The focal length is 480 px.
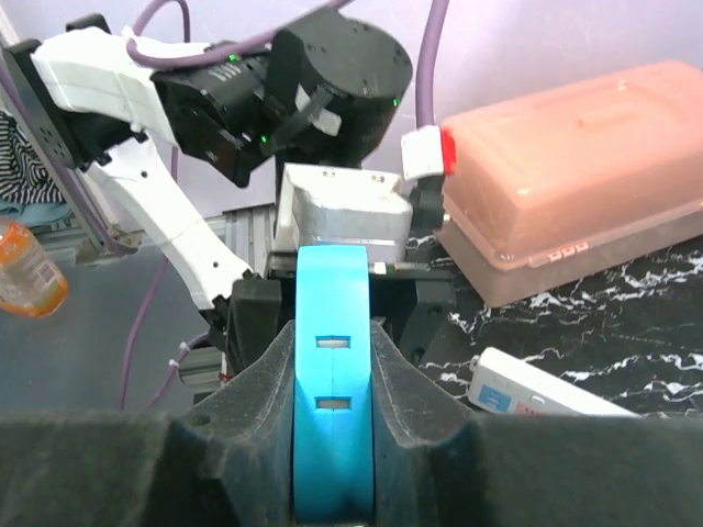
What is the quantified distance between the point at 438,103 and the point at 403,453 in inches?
30.54

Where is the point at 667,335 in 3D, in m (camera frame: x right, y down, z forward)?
(0.419, 0.096, 0.636)

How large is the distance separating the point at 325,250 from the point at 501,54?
0.73m

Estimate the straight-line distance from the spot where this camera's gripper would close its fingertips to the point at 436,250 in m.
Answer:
0.64

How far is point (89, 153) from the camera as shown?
1.477 ft

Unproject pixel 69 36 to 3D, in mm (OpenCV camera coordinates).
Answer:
(-245, -197, 405)

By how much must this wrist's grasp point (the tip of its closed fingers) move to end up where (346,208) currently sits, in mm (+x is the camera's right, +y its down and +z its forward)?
(4, -41, 25)

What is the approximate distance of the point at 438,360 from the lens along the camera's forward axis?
633 mm

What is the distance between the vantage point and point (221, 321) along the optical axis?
0.53 metres

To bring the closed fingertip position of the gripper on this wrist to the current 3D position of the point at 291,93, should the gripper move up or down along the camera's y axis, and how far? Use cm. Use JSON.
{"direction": "up", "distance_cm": 10.9}

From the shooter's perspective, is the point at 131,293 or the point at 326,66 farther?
the point at 131,293

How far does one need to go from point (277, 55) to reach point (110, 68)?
7.00 inches

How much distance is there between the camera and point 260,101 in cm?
29.0

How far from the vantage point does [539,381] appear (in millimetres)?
515

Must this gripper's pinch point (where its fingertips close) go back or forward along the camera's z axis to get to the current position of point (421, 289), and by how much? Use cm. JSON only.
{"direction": "forward", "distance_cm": 8.5}

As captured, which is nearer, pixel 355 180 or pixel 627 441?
pixel 627 441

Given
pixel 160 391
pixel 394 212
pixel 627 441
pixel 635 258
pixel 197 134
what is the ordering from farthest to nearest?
1. pixel 635 258
2. pixel 160 391
3. pixel 197 134
4. pixel 394 212
5. pixel 627 441

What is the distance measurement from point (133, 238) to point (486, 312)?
1.976ft

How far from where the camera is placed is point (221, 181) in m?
0.82

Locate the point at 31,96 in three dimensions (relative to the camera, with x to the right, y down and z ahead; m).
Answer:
(-0.280, -0.146, 0.406)

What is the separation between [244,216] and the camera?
2.845 feet

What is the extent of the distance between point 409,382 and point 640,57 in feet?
2.88

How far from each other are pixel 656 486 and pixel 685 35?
94.8 centimetres

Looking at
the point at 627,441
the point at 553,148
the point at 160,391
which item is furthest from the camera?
the point at 160,391

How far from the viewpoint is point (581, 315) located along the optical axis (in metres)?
0.67

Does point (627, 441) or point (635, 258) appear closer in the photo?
point (627, 441)

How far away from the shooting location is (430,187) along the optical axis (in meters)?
0.19
